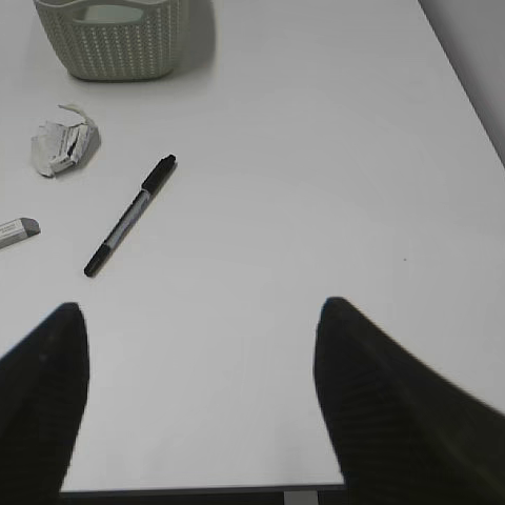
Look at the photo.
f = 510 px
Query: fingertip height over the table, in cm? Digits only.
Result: 22.2
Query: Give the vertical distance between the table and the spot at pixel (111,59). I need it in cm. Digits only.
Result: 3.2
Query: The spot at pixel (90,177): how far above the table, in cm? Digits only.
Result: 0.0
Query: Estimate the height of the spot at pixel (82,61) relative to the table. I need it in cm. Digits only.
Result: 2.7
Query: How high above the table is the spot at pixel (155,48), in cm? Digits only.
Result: 4.2
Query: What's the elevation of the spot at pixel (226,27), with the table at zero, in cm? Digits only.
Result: 0.0
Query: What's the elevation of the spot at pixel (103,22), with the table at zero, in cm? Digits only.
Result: 7.3
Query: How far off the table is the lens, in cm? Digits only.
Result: 33.4
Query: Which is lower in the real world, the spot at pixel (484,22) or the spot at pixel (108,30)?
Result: spot at pixel (484,22)
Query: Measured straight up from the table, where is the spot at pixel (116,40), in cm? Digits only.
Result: 5.4
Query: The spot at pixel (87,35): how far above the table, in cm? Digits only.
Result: 5.9
